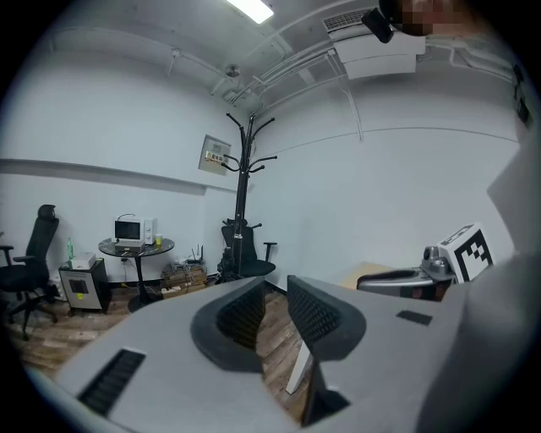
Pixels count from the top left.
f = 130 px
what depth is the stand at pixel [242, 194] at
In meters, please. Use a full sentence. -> Seen from the camera, the stand at pixel [242, 194] lies at a depth of 0.706 m.
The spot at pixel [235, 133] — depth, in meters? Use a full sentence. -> From the viewpoint of this photo, the spot at pixel [235, 133] is 1.944 m away.
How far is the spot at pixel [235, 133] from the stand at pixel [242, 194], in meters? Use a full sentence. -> In the real scene, the spot at pixel [235, 133] and the stand at pixel [242, 194] are separated by 1.855 m, point to point.
